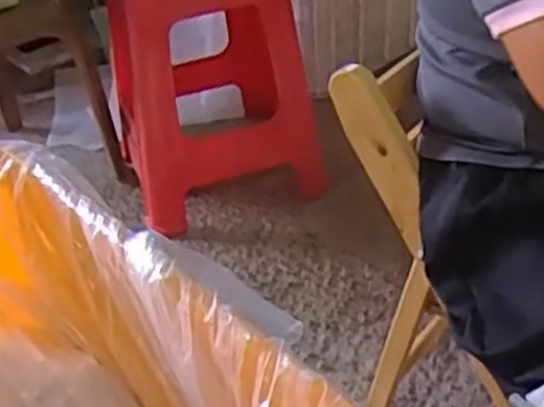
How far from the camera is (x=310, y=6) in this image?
5.265ft

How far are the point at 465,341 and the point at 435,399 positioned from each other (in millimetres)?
443

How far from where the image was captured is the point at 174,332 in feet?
1.808

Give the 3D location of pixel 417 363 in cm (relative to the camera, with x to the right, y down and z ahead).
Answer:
(21.3, 23.3, 120.5)

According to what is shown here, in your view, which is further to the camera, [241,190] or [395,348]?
[241,190]

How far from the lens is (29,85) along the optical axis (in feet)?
5.852

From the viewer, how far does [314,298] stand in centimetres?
133.9

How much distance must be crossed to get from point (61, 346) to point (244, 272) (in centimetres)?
66.4

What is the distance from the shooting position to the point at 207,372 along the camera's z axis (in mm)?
535

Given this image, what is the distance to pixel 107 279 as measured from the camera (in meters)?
0.605

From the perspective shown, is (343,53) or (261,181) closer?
(261,181)

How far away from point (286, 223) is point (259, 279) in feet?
0.468

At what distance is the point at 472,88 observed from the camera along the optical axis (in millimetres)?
777

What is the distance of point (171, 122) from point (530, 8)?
32.87 inches

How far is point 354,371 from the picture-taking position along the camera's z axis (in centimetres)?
122.3

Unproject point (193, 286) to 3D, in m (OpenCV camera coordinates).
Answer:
(-0.052, 0.054, 0.536)

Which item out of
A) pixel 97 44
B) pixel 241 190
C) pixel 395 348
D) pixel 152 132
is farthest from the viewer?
pixel 97 44

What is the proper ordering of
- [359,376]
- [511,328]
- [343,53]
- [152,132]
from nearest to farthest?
[511,328]
[359,376]
[152,132]
[343,53]

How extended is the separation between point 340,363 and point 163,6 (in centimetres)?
59.9

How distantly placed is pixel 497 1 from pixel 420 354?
0.673 metres

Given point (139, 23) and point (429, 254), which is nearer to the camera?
point (429, 254)

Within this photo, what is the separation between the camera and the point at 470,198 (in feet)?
2.585

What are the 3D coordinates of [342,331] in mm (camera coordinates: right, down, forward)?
(110, 199, 1284)
